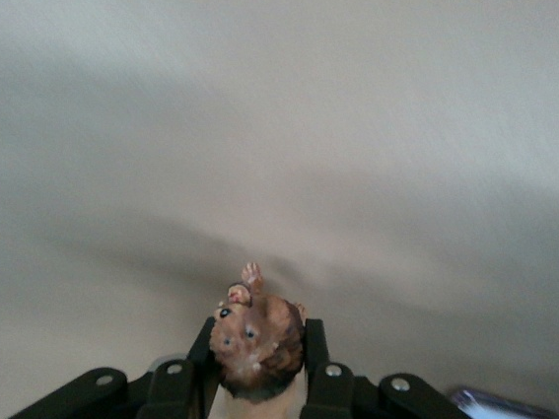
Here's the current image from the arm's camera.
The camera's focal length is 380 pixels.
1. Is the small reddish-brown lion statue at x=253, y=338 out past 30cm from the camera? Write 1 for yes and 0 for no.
0
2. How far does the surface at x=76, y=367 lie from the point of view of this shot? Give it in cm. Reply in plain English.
Relative to the camera, the surface at x=76, y=367 sits at a depth of 23.2cm.
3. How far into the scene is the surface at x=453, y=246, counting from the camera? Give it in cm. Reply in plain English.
Relative to the camera, the surface at x=453, y=246 sits at a depth of 20.7cm.
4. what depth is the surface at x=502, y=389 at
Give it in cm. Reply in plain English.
Along the camera's viewing axis, the surface at x=502, y=389 is 22.6cm out.
